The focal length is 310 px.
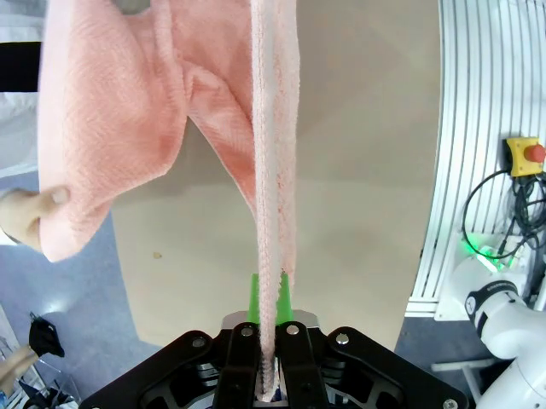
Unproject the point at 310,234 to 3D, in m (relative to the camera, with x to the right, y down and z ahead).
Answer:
(0.064, 0.042, 0.519)

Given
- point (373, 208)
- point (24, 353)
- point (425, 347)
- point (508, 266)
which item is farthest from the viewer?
point (24, 353)

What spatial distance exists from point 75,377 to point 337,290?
3104mm

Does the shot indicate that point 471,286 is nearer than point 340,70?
No

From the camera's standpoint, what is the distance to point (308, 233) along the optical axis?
519 mm

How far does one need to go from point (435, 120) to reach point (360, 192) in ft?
0.56

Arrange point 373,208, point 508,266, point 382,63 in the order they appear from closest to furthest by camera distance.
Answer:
point 382,63 < point 373,208 < point 508,266

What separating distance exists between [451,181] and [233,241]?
1.542 feet

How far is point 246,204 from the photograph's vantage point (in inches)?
20.50

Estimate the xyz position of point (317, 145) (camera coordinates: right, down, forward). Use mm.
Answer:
(71, -101, 471)

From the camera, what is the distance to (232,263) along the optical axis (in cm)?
56.0

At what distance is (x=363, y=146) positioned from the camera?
46.0 cm

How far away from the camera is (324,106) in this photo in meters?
0.45

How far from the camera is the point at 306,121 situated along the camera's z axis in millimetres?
461

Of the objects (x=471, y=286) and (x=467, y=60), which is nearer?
(x=467, y=60)

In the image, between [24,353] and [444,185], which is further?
[24,353]

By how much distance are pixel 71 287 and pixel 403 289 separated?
7.243 ft

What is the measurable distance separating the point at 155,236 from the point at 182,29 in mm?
381

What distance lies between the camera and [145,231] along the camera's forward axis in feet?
1.87

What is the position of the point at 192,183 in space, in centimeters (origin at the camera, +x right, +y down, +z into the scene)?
(-13.9, -4.6, 52.3)

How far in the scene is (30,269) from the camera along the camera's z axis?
75.45 inches

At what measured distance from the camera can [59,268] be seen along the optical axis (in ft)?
6.01

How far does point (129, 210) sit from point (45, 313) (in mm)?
2411
